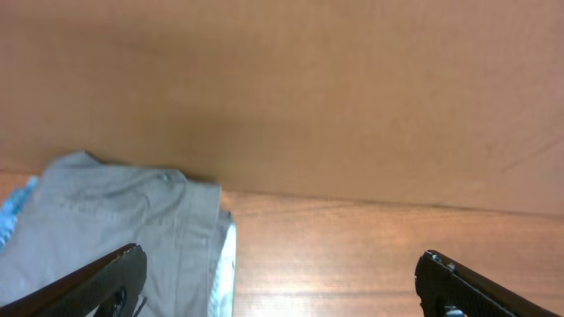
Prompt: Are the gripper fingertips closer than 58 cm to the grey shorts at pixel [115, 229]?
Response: yes

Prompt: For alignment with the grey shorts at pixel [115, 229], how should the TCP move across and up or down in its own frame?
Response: left by 21.7 cm, down by 17.1 cm

